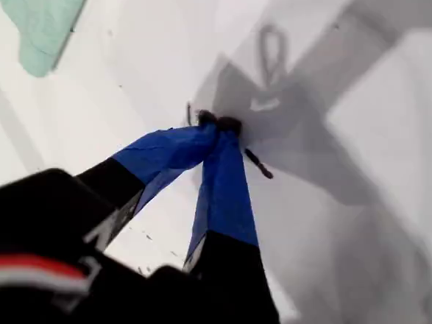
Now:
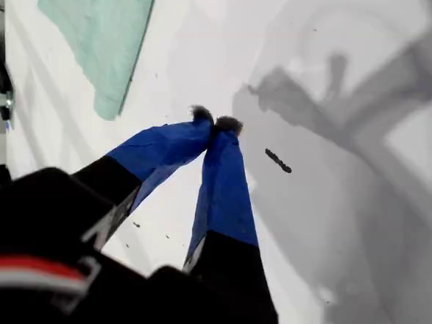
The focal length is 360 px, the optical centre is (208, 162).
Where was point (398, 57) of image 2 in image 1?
out of view
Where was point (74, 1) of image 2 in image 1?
out of view
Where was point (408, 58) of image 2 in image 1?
out of view
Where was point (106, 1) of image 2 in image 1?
out of view
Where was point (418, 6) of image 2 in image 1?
out of view
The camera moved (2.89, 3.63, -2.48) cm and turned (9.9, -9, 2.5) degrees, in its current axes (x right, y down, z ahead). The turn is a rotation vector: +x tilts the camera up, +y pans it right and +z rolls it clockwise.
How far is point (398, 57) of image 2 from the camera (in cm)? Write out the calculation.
Match in image 1: out of view, so can't triangulate
Estimated depth ≈ 12.1 cm
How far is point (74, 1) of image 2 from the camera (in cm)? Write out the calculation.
Match in image 1: out of view, so can't triangulate
Estimated depth ≈ 28.2 cm
